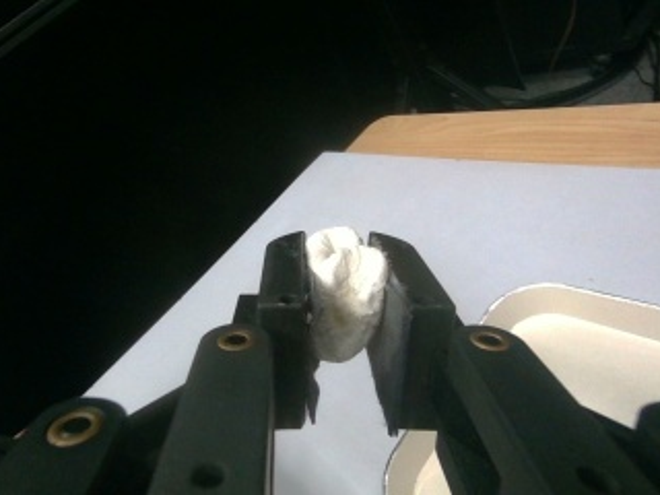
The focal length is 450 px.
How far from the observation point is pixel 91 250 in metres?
0.91

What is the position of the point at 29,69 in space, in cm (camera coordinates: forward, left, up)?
(79.3, 56.5, 33.7)

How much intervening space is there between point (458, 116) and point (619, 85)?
1.21m

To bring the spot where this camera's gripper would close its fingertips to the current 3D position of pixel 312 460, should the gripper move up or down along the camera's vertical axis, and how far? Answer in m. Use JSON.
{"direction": "down", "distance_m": 0.121}

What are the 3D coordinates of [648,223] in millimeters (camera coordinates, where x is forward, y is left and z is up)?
(271, -182, 14)

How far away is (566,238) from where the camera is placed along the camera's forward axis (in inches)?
11.50

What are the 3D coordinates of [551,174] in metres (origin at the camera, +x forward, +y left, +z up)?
(0.338, -0.160, 0.053)

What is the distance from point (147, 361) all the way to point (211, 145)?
0.68 m

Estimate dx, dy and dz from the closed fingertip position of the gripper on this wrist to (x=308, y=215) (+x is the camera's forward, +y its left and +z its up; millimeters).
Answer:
(363, 23, 40)

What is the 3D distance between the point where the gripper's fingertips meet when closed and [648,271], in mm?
218

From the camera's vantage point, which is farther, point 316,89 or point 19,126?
point 316,89

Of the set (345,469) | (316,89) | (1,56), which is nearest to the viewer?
(345,469)

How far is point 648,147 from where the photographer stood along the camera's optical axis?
338mm

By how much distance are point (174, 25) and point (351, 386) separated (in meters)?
0.92

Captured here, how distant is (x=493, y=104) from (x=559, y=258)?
1.32 m

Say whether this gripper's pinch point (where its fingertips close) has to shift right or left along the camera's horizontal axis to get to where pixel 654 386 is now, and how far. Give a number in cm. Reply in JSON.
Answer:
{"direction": "right", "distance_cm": 14.4}

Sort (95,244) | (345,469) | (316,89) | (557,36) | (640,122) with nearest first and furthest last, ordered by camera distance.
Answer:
(345,469)
(640,122)
(95,244)
(316,89)
(557,36)

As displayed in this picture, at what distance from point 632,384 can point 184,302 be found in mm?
398

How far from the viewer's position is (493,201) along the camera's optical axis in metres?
0.35

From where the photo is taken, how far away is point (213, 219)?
1.04 metres

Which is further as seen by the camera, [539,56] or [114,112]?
[539,56]

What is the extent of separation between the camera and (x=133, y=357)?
1.490 feet

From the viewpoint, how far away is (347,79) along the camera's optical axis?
1.21 metres

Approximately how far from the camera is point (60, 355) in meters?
0.91

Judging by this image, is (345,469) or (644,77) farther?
(644,77)

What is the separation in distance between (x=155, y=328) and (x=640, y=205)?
0.43 meters

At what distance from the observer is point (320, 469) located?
26.0 centimetres
